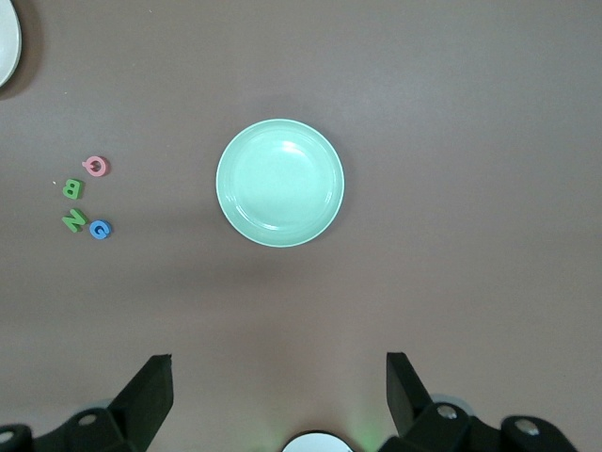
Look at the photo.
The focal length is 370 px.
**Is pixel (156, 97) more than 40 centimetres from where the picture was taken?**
Yes

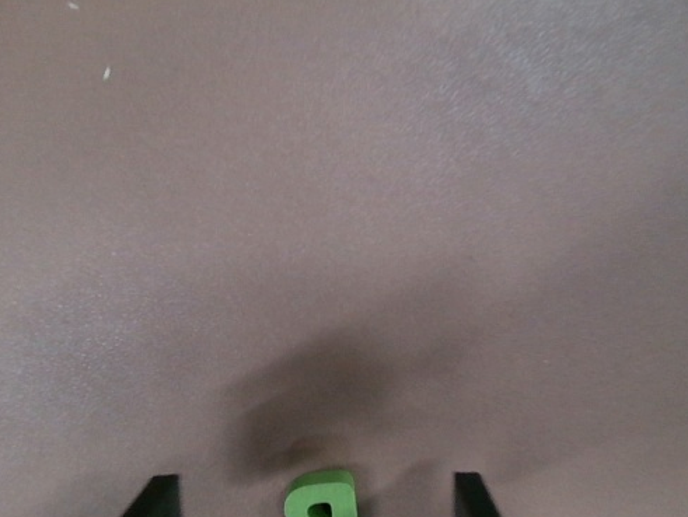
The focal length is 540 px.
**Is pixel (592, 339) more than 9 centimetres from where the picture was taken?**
Yes

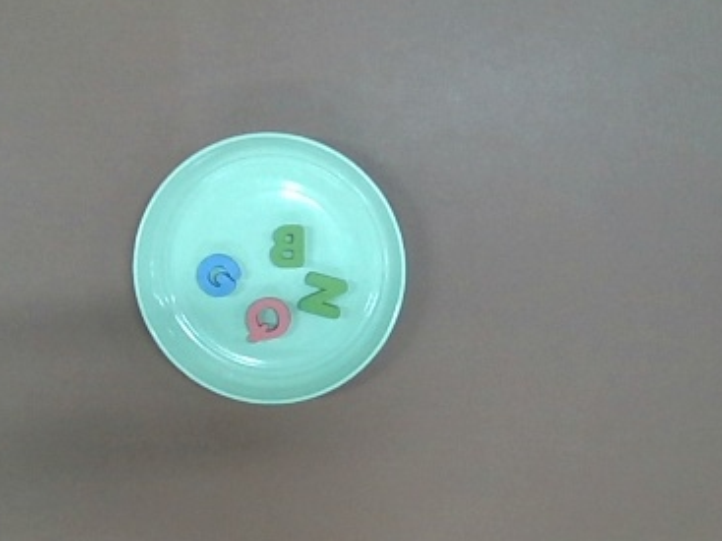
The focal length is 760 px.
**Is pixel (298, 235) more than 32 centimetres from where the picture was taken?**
Yes

